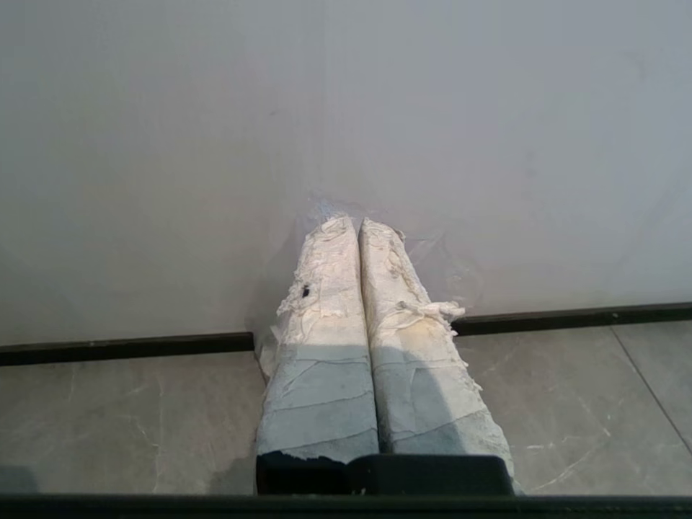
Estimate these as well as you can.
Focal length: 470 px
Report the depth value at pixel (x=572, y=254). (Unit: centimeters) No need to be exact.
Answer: 81 centimeters
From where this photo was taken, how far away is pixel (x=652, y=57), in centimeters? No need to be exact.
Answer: 59 centimeters
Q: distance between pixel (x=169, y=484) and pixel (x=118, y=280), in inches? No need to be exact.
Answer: 13 inches
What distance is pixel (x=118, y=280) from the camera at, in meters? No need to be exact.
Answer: 0.73 meters
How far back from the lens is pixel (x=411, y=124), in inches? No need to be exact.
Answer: 24 inches
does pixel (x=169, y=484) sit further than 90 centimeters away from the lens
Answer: no
